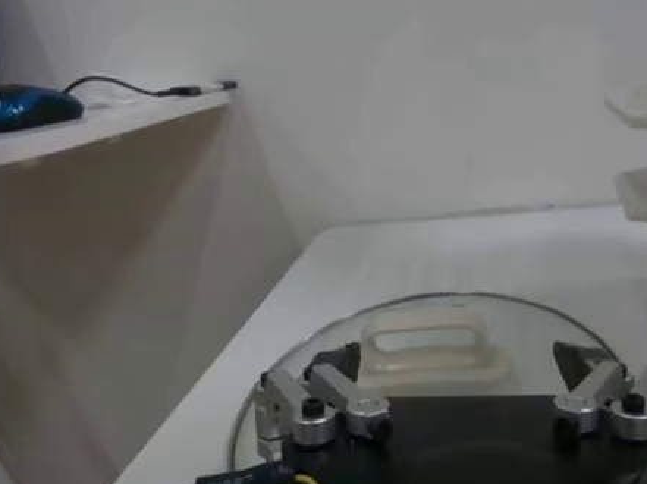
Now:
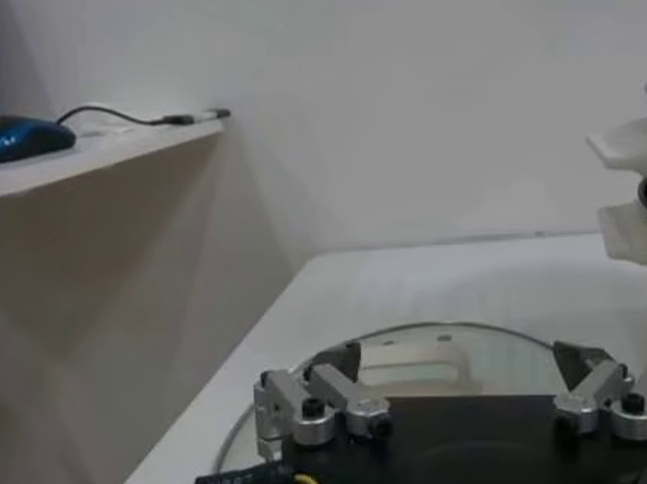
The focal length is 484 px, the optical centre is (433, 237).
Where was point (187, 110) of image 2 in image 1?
[193, 82]
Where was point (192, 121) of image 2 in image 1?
[200, 92]
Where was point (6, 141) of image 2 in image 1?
[14, 110]
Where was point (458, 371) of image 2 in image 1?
[475, 337]
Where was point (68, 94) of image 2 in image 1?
[74, 67]
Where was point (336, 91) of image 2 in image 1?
[344, 61]
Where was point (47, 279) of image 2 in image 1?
[58, 254]
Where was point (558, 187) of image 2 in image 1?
[569, 158]
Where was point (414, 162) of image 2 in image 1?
[423, 133]
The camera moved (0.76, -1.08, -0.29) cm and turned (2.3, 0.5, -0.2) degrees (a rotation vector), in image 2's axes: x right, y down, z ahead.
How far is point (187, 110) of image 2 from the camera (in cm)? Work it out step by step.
Same point in image 1: (193, 82)
Lens distortion: small
With the camera's turn undone = (193, 82) rotated by (-2.3, -0.5, 0.2) degrees = (191, 102)
Parallax in y = 102 − 110 = -8 px, too small to triangulate
Depth by eye ≈ 66.6 cm
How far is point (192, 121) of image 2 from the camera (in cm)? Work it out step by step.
Same point in image 1: (200, 92)
Lens distortion: small
With the camera's turn undone = (200, 92) rotated by (-2.3, -0.5, 0.2) degrees = (198, 112)
Parallax in y = 112 − 121 = -9 px, too small to triangulate
Depth by eye ≈ 61.0 cm
